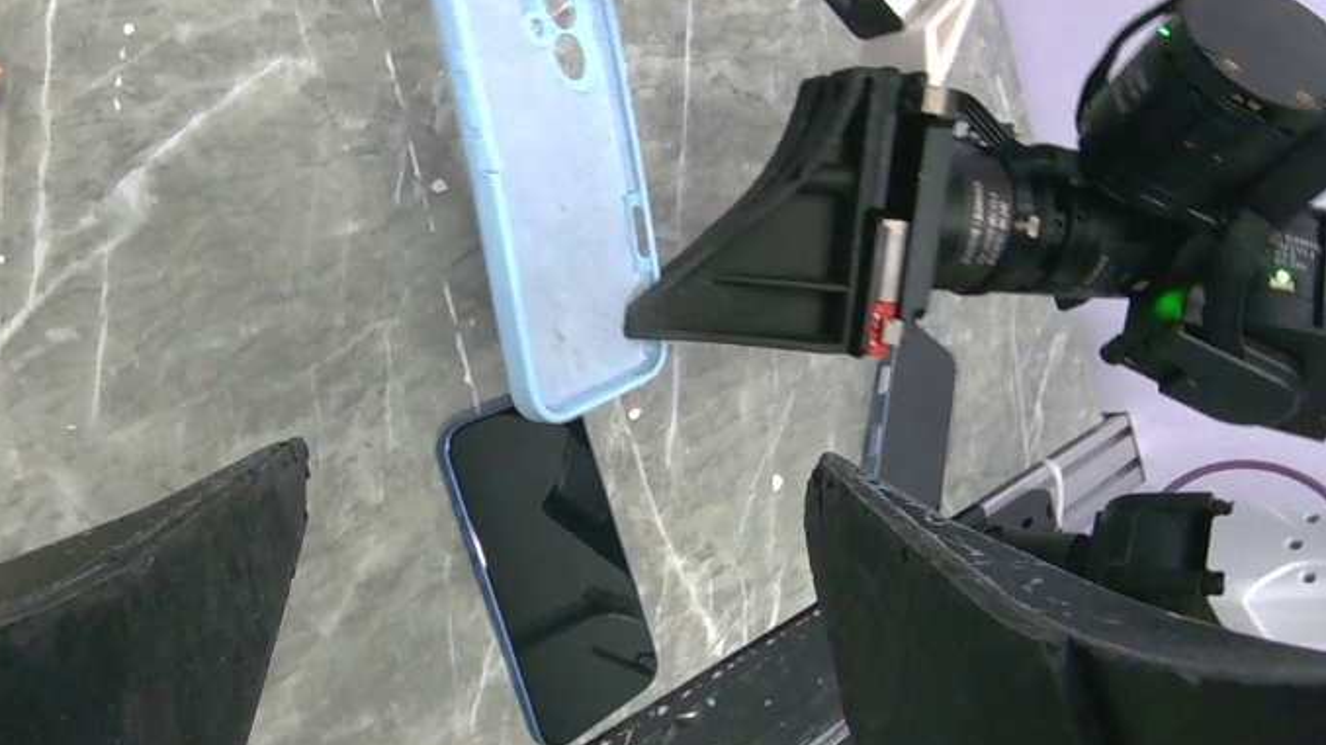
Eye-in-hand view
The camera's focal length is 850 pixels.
Which of the two, the phone at (521, 466) or the light-blue case, is further from the camera? Reply in plain English.
the phone

What length does the phone at (521, 466) have? A rough figure will do. Reply in plain English.
It's about 15 cm long.

